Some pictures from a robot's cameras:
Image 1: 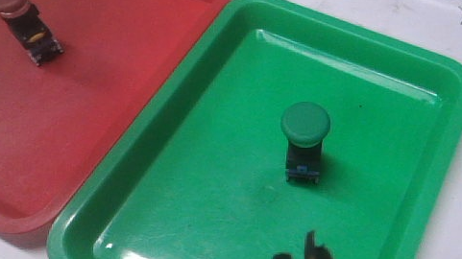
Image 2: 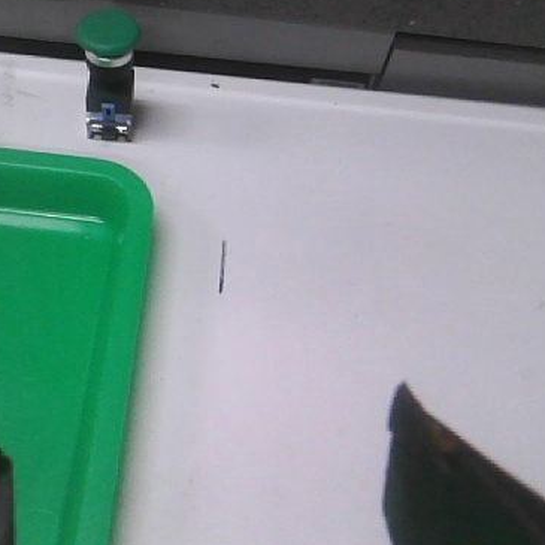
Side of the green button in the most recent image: left.
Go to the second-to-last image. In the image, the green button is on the right.
